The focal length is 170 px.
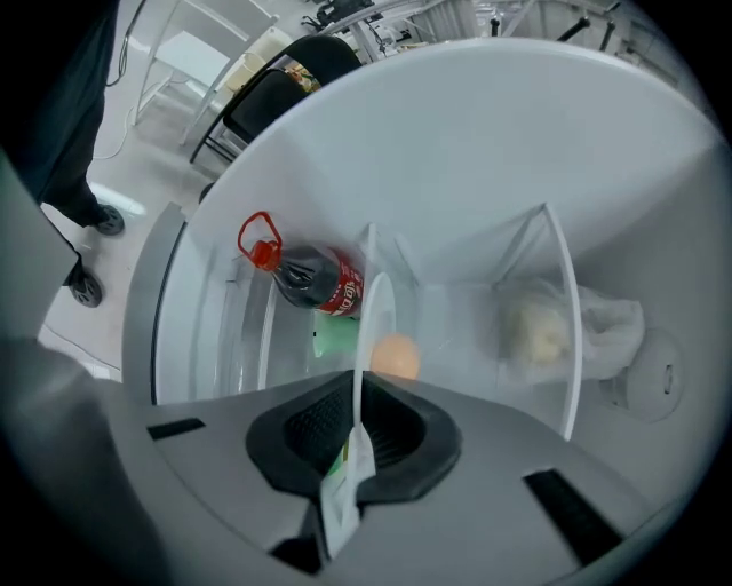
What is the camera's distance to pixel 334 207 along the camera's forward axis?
0.611 ft

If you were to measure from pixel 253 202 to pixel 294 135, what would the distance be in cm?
10.9

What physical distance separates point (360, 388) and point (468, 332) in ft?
1.20

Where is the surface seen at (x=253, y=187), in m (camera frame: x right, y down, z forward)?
(-0.123, -0.111, 0.153)

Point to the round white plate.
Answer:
(376, 306)

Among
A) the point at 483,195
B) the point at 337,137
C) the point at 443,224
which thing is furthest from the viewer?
the point at 443,224

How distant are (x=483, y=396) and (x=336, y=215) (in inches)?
18.16

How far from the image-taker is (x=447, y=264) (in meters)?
0.31

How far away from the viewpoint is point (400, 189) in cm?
15.3

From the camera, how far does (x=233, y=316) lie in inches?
10.78

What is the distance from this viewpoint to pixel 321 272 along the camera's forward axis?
233 mm

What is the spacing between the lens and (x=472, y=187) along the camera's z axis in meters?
0.13

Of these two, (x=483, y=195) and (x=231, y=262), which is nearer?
(x=483, y=195)

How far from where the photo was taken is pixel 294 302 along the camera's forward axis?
23.5 centimetres

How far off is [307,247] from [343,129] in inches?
6.62

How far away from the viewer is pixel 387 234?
0.752 feet

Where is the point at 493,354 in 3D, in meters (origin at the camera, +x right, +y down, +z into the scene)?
(0.289, 0.149, 0.327)

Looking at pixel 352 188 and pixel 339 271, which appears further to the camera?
pixel 339 271
